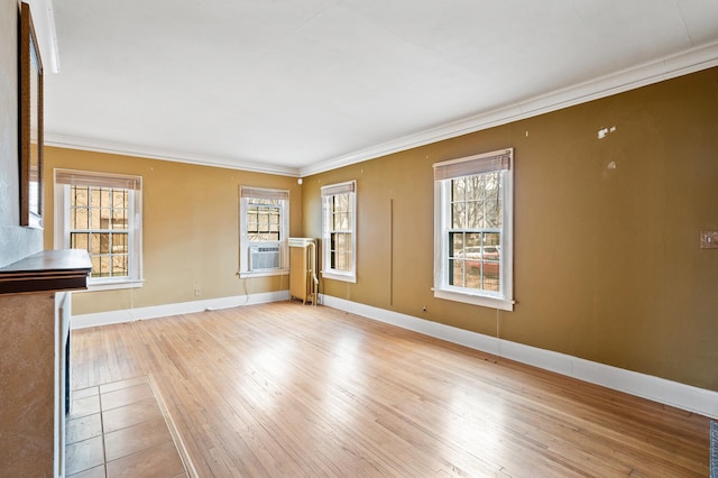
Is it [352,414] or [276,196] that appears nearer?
[352,414]

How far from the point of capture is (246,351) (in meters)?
3.87

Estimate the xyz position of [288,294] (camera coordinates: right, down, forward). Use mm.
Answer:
(-1382, 1095, 6871)

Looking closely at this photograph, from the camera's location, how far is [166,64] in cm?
270

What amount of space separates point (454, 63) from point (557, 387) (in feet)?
9.19

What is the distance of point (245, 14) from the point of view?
2082mm

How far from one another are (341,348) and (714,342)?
3170mm

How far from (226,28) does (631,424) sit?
3.79 m

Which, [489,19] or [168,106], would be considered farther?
[168,106]

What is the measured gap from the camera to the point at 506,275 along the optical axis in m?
3.67

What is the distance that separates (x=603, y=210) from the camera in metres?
3.02

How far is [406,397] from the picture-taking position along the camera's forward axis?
2.80 metres

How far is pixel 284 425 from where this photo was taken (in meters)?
2.38

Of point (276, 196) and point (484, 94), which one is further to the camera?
point (276, 196)

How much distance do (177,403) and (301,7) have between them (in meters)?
2.89

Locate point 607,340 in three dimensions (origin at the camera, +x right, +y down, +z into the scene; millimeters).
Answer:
(2130, 870, 2988)

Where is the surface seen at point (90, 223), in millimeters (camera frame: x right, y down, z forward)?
(-3775, -213, 4898)

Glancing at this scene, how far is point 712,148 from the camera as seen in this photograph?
250cm

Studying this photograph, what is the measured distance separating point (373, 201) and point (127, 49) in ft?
11.5

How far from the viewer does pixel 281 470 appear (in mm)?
1936

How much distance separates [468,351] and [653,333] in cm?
166

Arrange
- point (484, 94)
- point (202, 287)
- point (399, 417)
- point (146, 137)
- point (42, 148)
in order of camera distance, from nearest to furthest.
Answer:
point (42, 148) → point (399, 417) → point (484, 94) → point (146, 137) → point (202, 287)

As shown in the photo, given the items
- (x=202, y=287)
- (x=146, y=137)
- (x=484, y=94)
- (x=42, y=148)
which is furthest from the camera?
(x=202, y=287)
